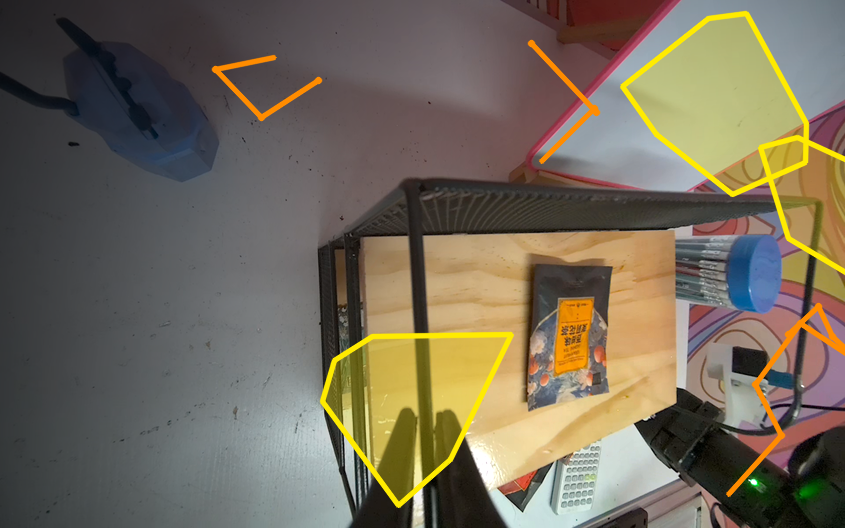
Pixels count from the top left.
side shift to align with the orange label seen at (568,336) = Right: 10.3 cm.
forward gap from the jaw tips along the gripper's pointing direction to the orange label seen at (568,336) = 10.2 cm.
